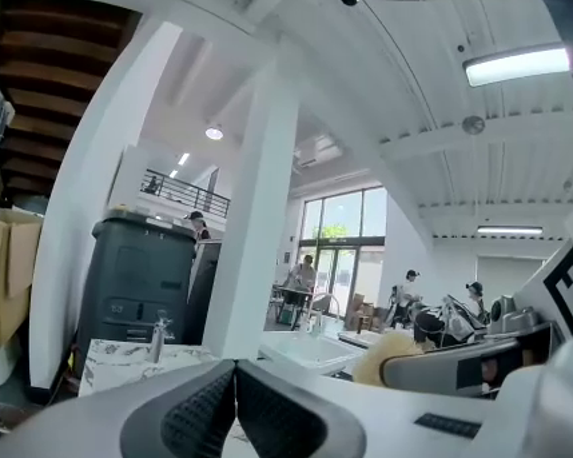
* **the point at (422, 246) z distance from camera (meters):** 4.87
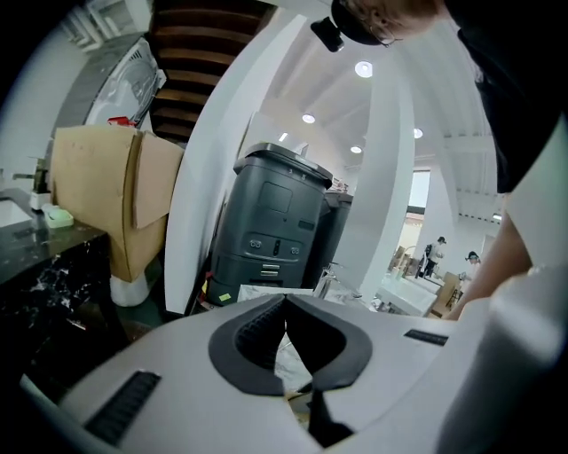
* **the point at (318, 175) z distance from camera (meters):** 0.68
